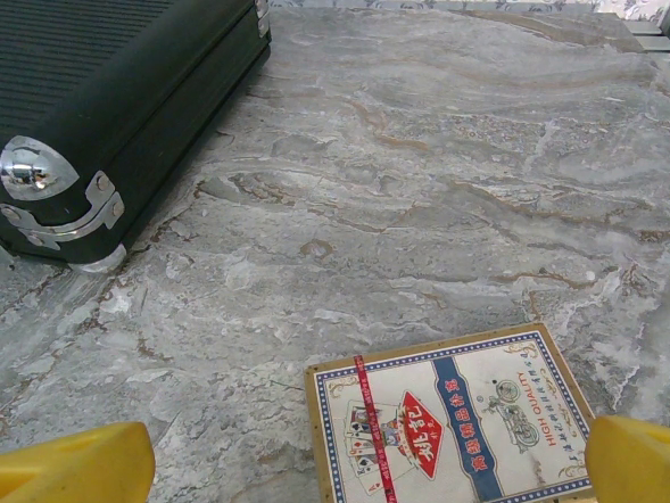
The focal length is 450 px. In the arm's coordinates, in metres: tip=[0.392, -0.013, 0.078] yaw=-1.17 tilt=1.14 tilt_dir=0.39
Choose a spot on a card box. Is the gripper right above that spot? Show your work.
Card box: pixel (455, 427)
Spot straight below the gripper: (368, 493)
Offset right in the picture ≈ 0.027 m
Offset up in the picture ≈ 0.019 m
Picture right, in the arm's axes = (cos(yaw), sin(yaw)) = (cos(-1.17), sin(-1.17)) = (0.390, -0.921)
Picture up, in the arm's axes = (-sin(yaw), cos(yaw)) = (0.921, 0.390)
Move = offset right × picture right + offset up × picture up = 0.027 × (0.390, -0.921) + 0.019 × (0.921, 0.390) = (0.028, -0.017) m
New position = tip + move = (0.392, -0.013) + (0.028, -0.017) = (0.420, -0.030) m
Distance to move = √(0.028² + (-0.017)²) = 0.033 m
Lined up (within 0.02 m)? 0.033 ≥ 0.02, so no
